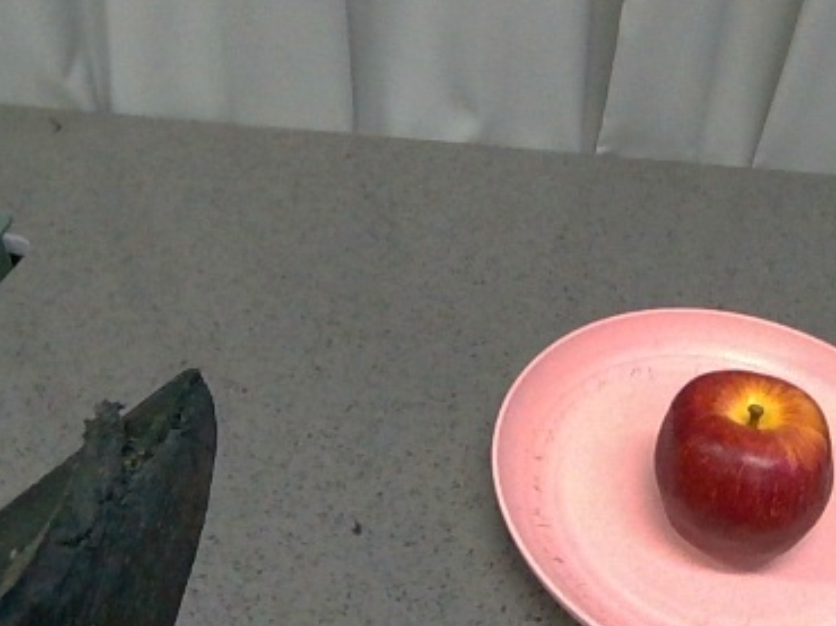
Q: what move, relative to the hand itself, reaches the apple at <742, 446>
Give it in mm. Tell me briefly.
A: Move 92 millimetres to the right, 197 millimetres down and 202 millimetres forward.
